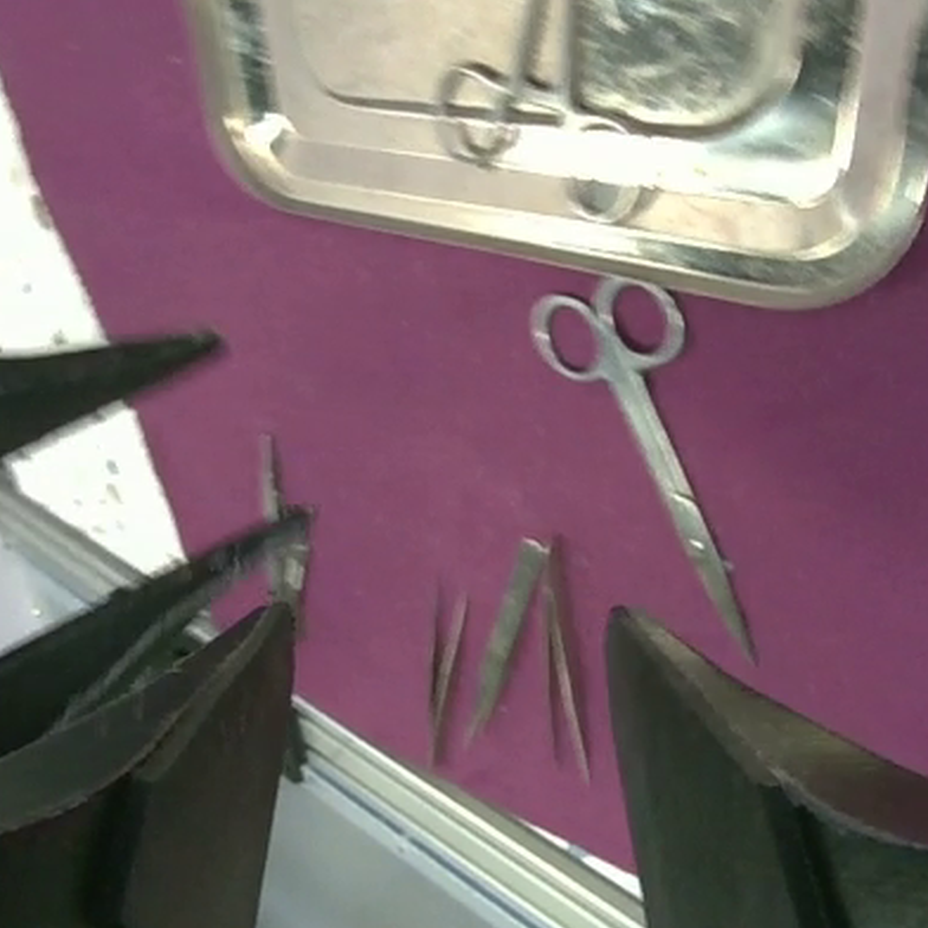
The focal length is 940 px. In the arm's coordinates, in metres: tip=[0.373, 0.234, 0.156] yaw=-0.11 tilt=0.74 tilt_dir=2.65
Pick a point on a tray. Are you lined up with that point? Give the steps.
Tray: at (725, 124)
Where the gripper would land if lowered vertically: (809, 323)
Gap right in the image ≈ -0.030 m
Gap up in the image ≈ 0.045 m
Image right, in the arm's axes = (cos(yaw), sin(yaw)) = (cos(-0.11), sin(-0.11)) = (0.994, -0.110)
Image up, in the arm's axes = (-sin(yaw), cos(yaw)) = (0.110, 0.994)
Move = gap right × image right + gap up × image up = -0.030 × (0.994, -0.110) + 0.045 × (0.110, 0.994) = (-0.025, 0.048) m
Target = tip + move = (0.373, 0.234) + (-0.025, 0.048) = (0.348, 0.282) m
Length of the move = √((-0.025)² + 0.048²) = 0.054 m
Lined up (within 0.02 m)? 0.054 ≥ 0.02, so no
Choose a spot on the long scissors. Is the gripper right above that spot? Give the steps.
Long scissors: at (619, 365)
Where the gripper would land if lowered vertically: (809, 323)
Gap right in the image ≈ -0.053 m
Gap up in the image ≈ -0.030 m
Image right, in the arm's axes = (cos(yaw), sin(yaw)) = (cos(-0.11), sin(-0.11)) = (0.994, -0.110)
Image up, in the arm's axes = (-sin(yaw), cos(yaw)) = (0.110, 0.994)
Move = gap right × image right + gap up × image up = -0.053 × (0.994, -0.110) + (-0.030) × (0.110, 0.994) = (-0.056, -0.024) m
Target = tip + move = (0.373, 0.234) + (-0.056, -0.024) = (0.317, 0.210) m
Length of the move = √((-0.056)² + (-0.024)²) = 0.061 m
Lined up (within 0.02 m)? 0.061 ≥ 0.02, so no
